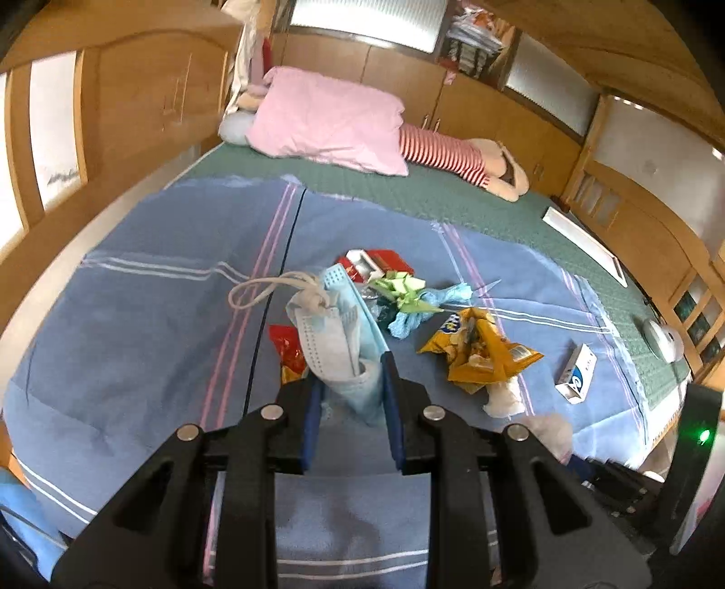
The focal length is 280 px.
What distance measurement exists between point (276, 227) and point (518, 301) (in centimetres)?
43.9

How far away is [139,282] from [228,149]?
1.964 feet

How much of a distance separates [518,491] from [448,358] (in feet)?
0.84

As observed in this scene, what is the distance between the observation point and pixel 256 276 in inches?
13.26

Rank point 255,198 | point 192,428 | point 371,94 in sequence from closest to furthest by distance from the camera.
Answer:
point 192,428 < point 255,198 < point 371,94

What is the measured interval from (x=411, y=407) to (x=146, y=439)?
22.4cm

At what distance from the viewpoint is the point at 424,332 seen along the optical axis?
0.34 metres

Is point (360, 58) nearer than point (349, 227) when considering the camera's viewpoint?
No

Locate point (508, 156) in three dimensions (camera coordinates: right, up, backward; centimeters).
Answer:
(68.2, 58.3, -97.2)

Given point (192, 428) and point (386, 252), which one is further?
point (386, 252)

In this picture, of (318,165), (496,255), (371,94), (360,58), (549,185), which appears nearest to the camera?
(496,255)

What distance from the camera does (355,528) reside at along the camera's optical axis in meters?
0.16

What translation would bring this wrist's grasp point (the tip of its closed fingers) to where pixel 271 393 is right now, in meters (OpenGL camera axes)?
(-0.072, -0.058, -0.102)

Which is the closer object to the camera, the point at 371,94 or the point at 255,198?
the point at 255,198

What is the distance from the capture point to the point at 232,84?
725 millimetres

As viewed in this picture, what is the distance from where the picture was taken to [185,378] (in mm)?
216

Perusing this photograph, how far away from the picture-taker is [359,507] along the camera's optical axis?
172 millimetres

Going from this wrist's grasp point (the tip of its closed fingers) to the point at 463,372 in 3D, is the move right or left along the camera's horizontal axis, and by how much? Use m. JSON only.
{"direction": "right", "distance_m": 0.116}

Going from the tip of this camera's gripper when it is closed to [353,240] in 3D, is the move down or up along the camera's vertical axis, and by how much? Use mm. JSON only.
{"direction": "up", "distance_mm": 117}

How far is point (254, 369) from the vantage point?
9.73 inches

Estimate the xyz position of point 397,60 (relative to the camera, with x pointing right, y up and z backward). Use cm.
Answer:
(21.1, 107.3, -95.6)

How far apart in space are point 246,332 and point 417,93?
133.7 cm

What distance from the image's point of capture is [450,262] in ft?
1.56

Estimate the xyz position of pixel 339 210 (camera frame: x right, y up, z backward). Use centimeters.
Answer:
(-2.4, 15.3, -52.0)

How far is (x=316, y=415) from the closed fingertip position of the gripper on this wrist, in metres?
0.04

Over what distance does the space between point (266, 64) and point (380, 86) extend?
0.53 meters

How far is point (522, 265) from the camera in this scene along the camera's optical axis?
0.55 m
